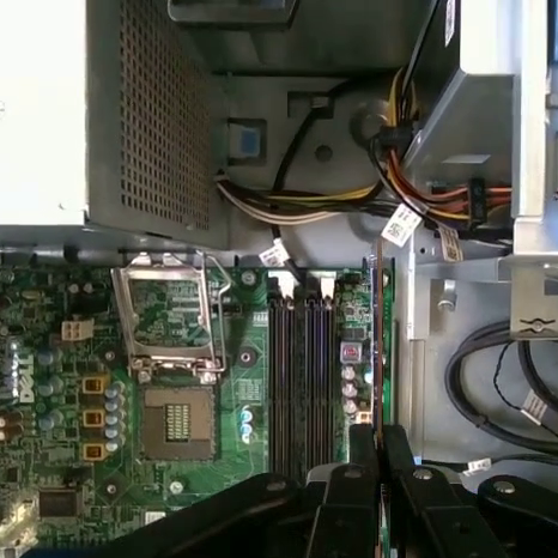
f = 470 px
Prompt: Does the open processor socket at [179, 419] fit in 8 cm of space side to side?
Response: yes

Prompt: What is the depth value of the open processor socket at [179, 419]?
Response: about 26.1 cm

